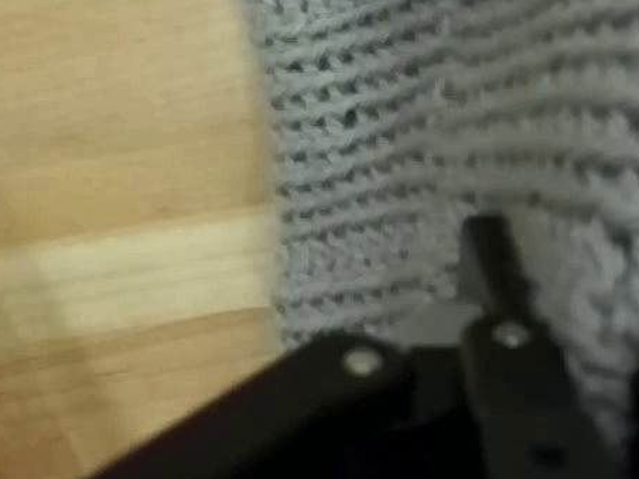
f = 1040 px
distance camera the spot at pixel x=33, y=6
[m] About 0.250 meters.
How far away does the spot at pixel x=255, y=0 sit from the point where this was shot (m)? About 0.239 meters.
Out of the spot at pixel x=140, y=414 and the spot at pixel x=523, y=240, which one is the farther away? The spot at pixel x=140, y=414.
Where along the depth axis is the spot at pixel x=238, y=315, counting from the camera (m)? About 0.272 meters.
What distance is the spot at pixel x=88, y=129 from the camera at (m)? About 0.259 meters.
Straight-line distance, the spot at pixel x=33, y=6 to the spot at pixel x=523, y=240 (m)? About 0.151 meters.
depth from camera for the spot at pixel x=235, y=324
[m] About 0.273 meters.
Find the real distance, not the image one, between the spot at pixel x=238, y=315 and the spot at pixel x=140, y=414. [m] About 0.040 meters.
